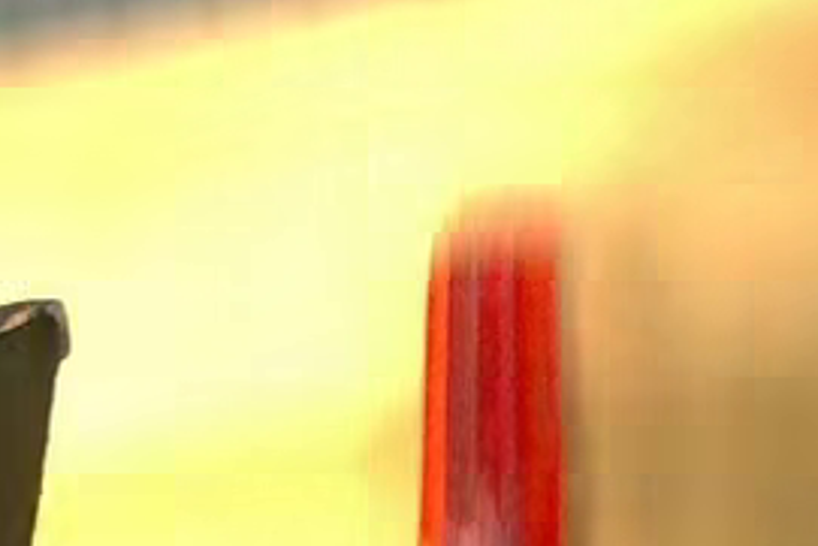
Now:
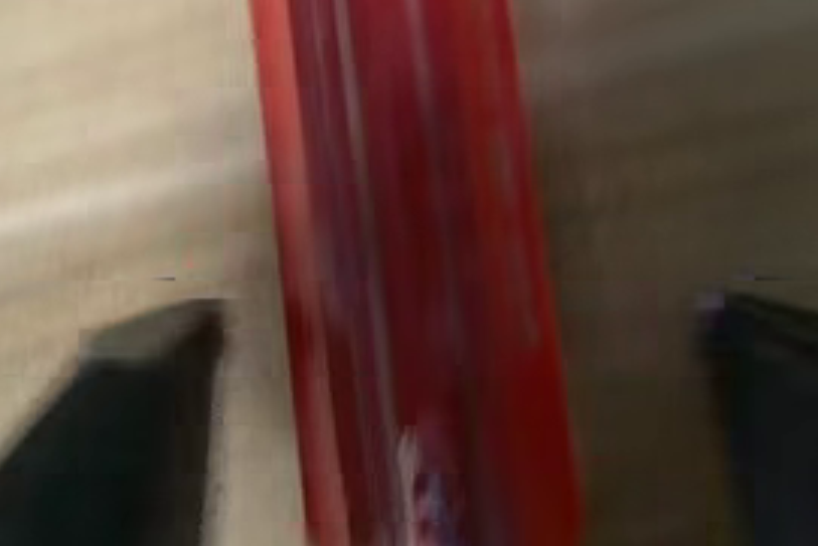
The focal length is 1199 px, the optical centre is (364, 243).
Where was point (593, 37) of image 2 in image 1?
[621, 300]
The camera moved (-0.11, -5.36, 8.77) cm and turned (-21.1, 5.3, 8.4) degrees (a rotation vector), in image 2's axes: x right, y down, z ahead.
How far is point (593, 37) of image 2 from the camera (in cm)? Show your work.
Match in image 1: (621, 300)
Lens distortion: small
With the camera's turn undone = (621, 300) rotated by (21.1, -5.3, -8.4) degrees = (490, -184)
Parallax in y = -184 - 37 = -221 px
Pixels from centre = -184 - 243 = -427 px
Depth = (focal length · move down - pixels from centre · move ahead) / parallax = (1199 · (-5.36) - (-427) · 8.77) / (-221) = (-6426.64 - (-3744.79)) / (-221) = -2681.85 / (-221) = 12.1 cm
